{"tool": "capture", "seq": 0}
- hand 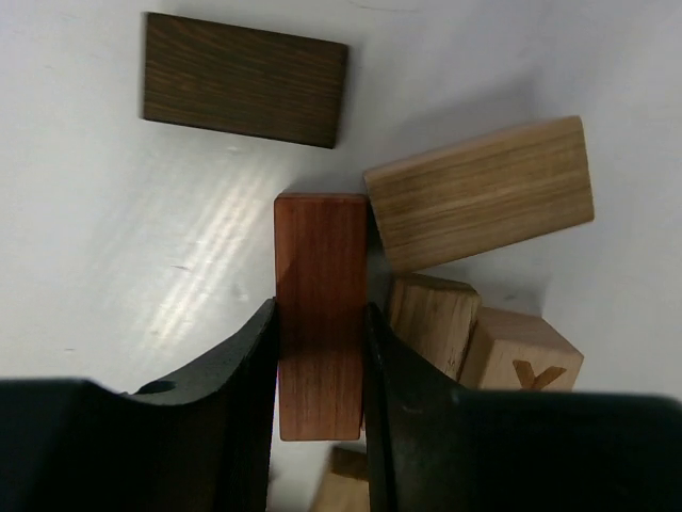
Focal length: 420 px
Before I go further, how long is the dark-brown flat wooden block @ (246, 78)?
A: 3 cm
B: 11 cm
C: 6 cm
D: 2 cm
C
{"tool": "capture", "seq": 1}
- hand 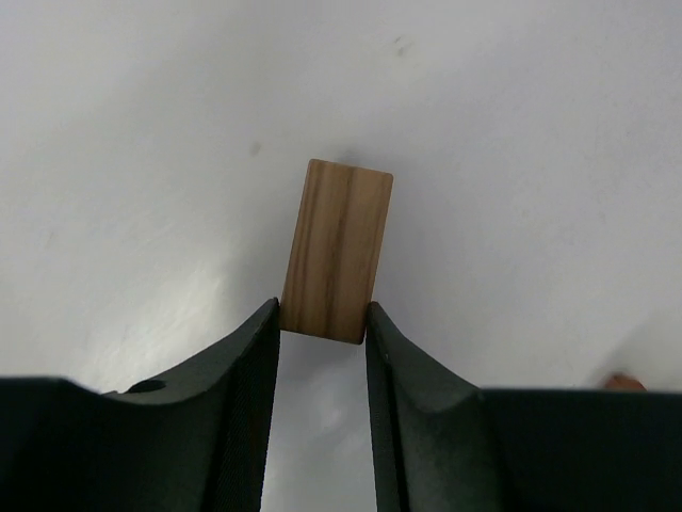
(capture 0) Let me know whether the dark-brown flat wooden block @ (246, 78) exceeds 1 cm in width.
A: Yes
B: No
A
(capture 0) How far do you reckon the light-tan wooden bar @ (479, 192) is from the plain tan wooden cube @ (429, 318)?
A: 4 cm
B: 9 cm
A
